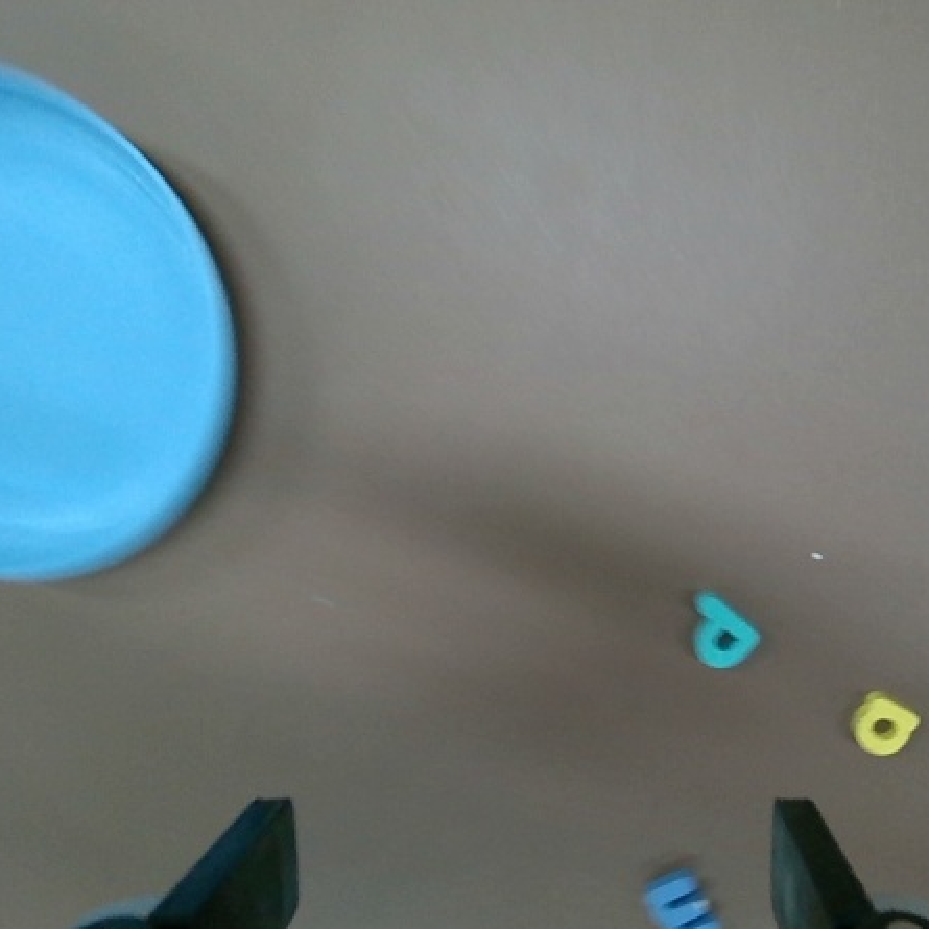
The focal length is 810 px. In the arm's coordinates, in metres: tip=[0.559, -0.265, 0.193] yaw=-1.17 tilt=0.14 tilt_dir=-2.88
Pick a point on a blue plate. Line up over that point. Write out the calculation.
Blue plate: at (76, 364)
Spot straight below the gripper: (572, 548)
Gap right in the image ≈ -0.208 m
Gap up in the image ≈ 0.086 m
Image right, in the arm's axes = (cos(yaw), sin(yaw)) = (cos(-1.17), sin(-1.17)) = (0.390, -0.921)
Image up, in the arm's axes = (-sin(yaw), cos(yaw)) = (0.921, 0.390)
Move = gap right · image right + gap up · image up = -0.208 · (0.390, -0.921) + 0.086 · (0.921, 0.390) = (-0.002, 0.225) m
New position = tip + move = (0.559, -0.265) + (-0.002, 0.225) = (0.557, -0.040) m
Distance to move = √((-0.002)² + 0.225²) = 0.225 m
Lined up before the move (within 0.02 m)? 0.225 ≥ 0.02, so no
